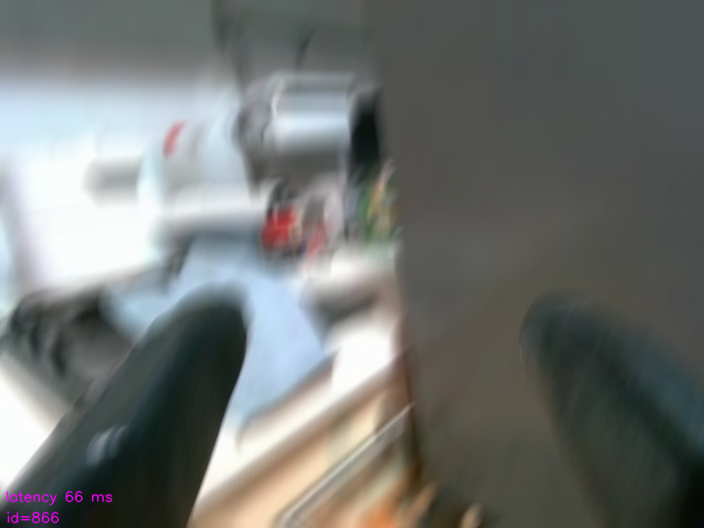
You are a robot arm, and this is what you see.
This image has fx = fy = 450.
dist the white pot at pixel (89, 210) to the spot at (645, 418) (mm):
597
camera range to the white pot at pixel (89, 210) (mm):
534
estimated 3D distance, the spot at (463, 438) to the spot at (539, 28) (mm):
310
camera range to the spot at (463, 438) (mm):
381
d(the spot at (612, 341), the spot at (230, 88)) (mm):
982
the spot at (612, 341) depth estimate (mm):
75
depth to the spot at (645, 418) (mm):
63
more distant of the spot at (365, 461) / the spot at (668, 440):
spot at (365, 461)
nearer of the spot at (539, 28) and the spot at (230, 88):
spot at (539, 28)
